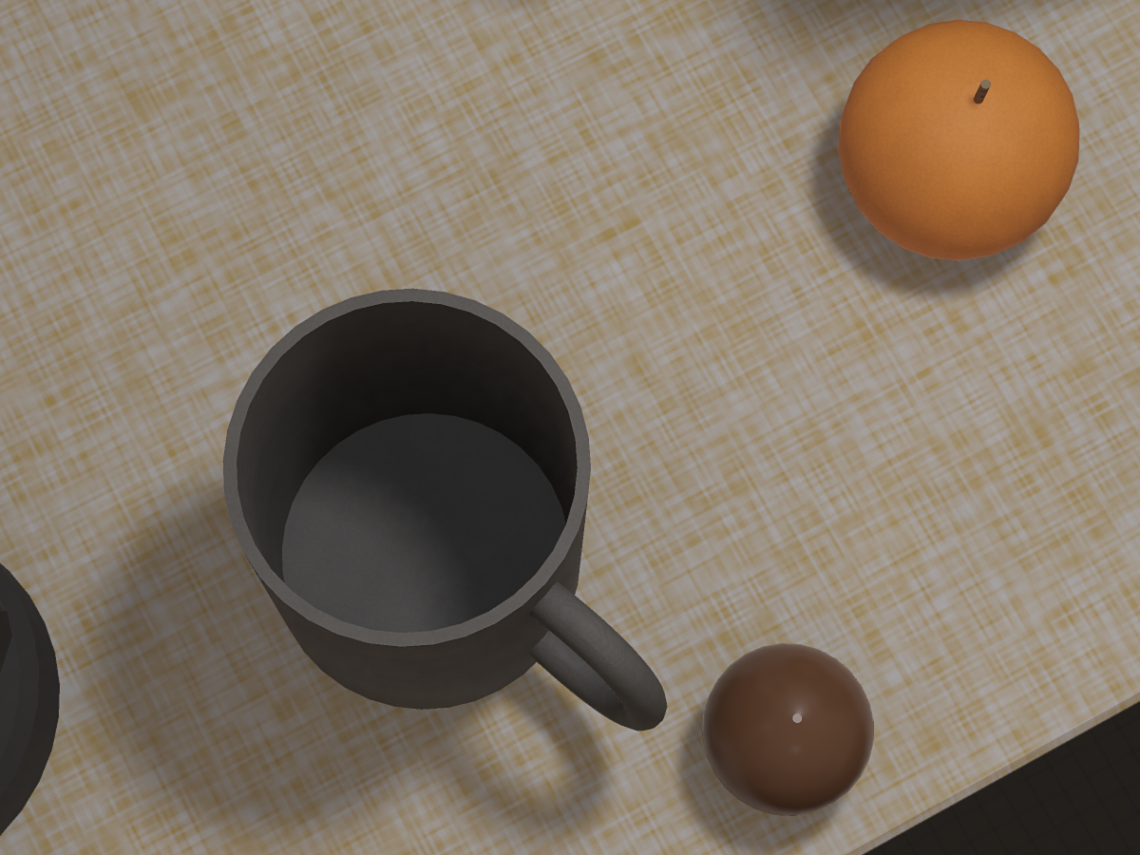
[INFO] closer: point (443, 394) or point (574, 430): Point (574, 430)
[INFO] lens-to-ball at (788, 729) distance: 57.7 cm
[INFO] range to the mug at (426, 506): 62.8 cm
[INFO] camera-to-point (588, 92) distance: 66.1 cm
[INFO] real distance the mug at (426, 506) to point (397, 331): 8.2 cm
